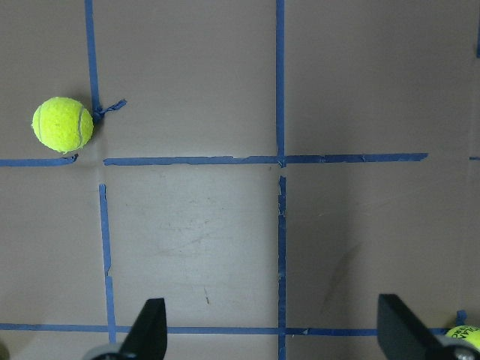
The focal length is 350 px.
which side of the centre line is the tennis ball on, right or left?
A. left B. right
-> A. left
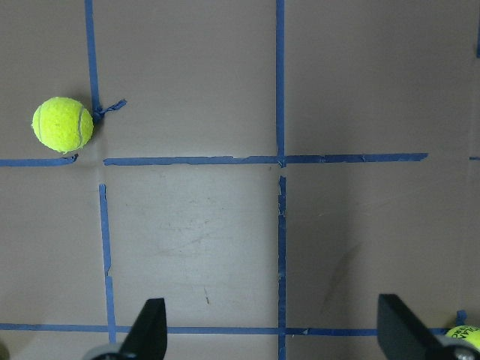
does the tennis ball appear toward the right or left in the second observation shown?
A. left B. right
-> A. left
